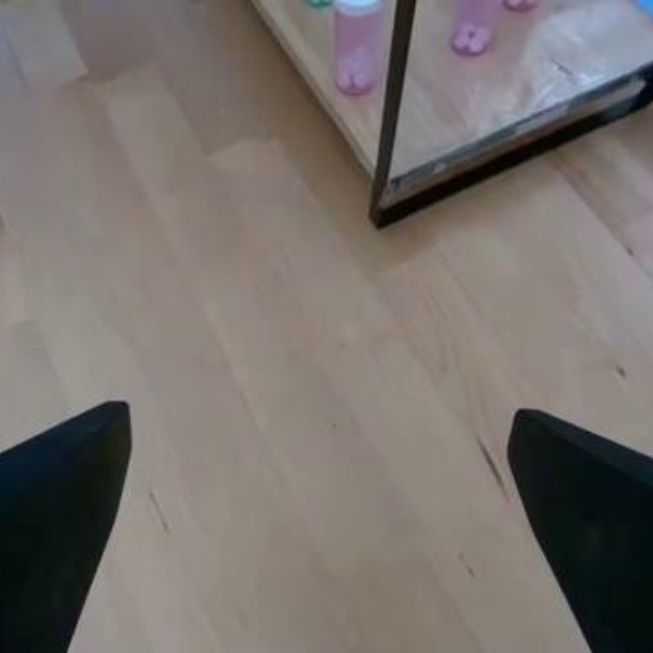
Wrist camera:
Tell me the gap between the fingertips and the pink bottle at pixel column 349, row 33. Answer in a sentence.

The pink bottle at pixel column 349, row 33 lies roughly 27.9 centimeters from the fingertips.

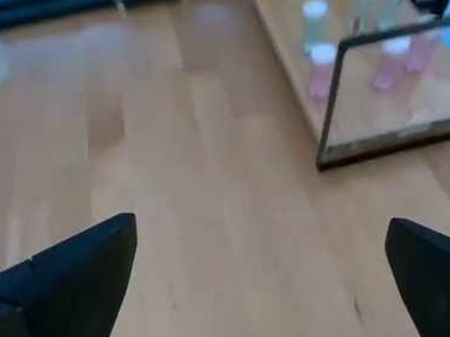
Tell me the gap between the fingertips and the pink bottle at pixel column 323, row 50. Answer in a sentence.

The pink bottle at pixel column 323, row 50 lies roughly 33.3 centimeters from the fingertips.

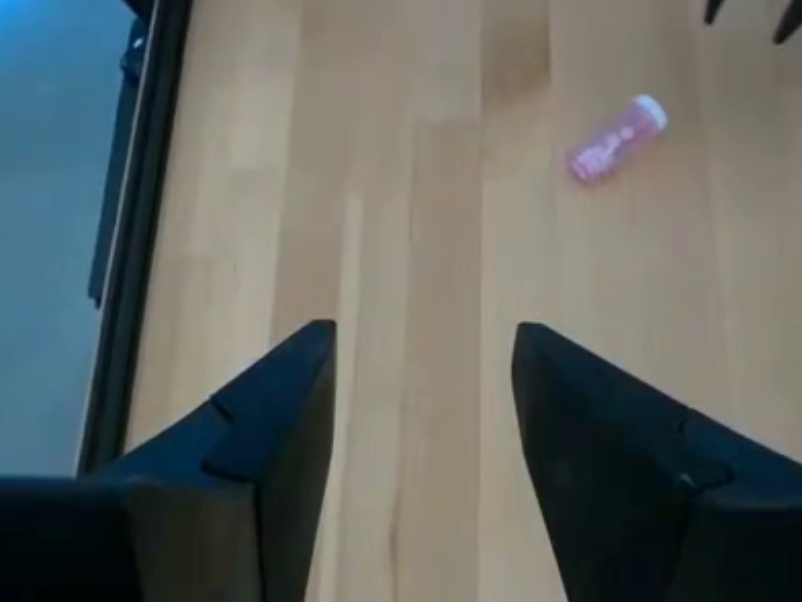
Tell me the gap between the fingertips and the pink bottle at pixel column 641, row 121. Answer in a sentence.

The pink bottle at pixel column 641, row 121 lies roughly 36.0 centimeters from the fingertips.

